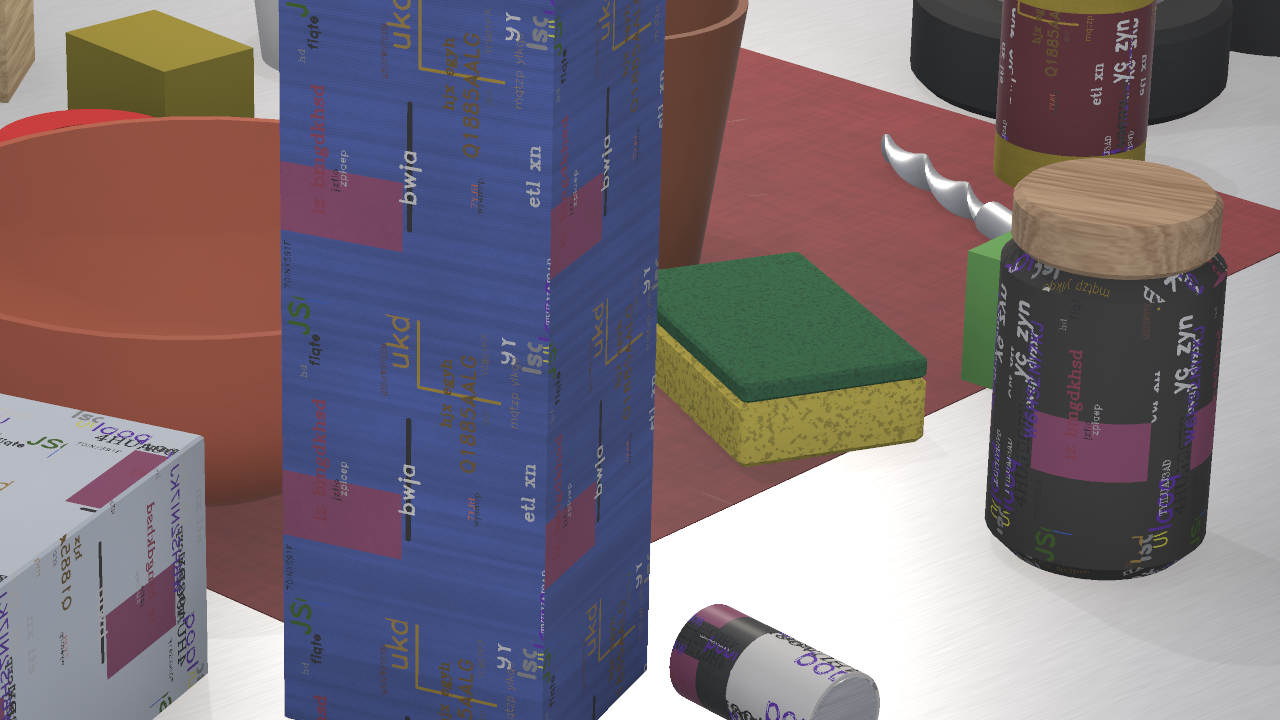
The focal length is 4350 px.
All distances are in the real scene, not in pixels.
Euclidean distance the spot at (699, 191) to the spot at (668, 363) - 9 cm
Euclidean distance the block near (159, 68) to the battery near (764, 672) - 45 cm
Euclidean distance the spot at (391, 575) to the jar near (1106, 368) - 21 cm
